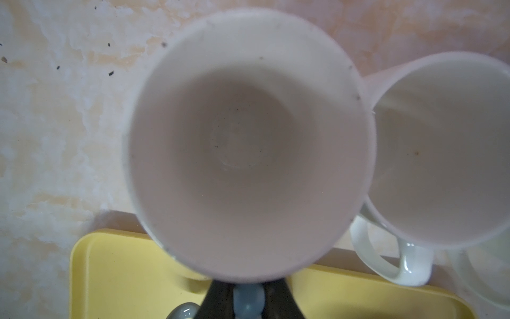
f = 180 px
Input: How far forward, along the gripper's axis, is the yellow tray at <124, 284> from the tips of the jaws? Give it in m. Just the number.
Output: 0.048
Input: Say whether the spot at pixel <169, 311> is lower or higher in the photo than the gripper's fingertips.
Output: Lower.
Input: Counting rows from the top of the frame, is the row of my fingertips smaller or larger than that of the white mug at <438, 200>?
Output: Larger.
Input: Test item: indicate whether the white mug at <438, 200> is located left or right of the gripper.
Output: right
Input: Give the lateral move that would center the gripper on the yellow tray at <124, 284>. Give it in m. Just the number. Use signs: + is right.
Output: -0.132
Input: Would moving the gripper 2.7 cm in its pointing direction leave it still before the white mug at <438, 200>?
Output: No.
